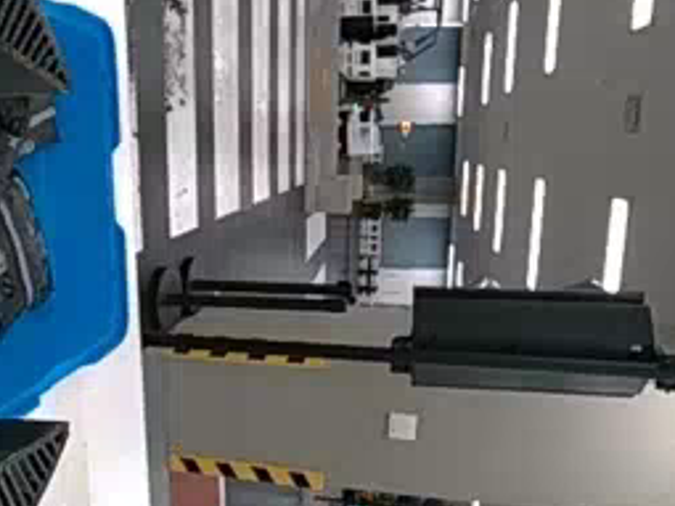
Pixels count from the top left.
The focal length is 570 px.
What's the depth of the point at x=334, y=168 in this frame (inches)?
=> Roughly 315.4 in from the viewpoint.
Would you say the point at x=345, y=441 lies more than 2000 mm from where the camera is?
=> Yes.
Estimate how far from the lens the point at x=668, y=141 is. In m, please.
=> It's about 3.717 m away.
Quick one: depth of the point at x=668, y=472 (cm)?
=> Maybe 258.4 cm.
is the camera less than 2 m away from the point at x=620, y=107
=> No.
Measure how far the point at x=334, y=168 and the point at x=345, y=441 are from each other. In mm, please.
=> Around 5679 mm, point to point.
